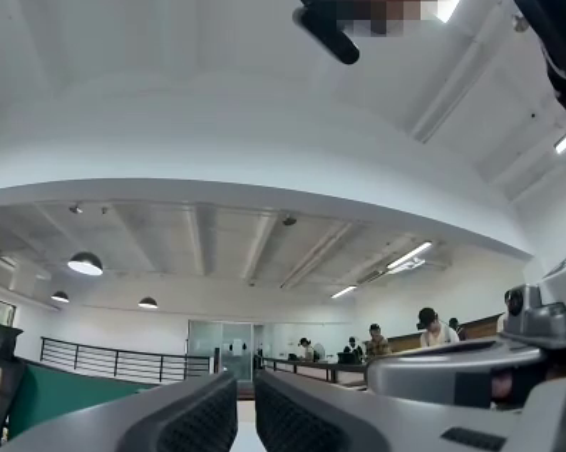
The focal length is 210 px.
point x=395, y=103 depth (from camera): 2.28 m.
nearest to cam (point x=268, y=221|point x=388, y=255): Point x=268, y=221.
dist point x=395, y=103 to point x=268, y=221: 2.54 m.
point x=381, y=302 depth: 5.29 m.
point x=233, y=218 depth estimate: 3.83 m.
